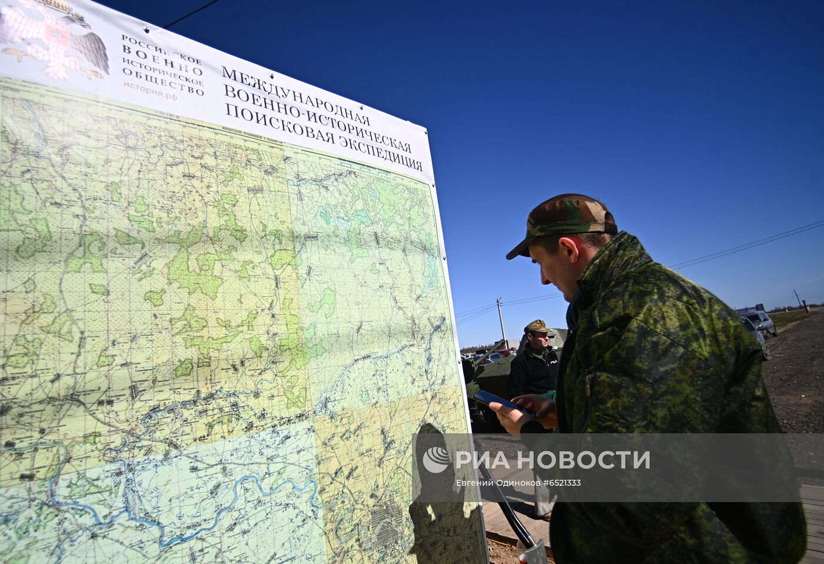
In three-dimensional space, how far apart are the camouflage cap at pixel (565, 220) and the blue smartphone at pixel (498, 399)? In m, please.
About 0.441m.
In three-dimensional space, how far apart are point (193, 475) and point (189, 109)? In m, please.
About 0.744m.
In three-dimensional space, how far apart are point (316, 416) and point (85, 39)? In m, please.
About 0.883m.
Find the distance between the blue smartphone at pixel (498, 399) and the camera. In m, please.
About 1.125m.
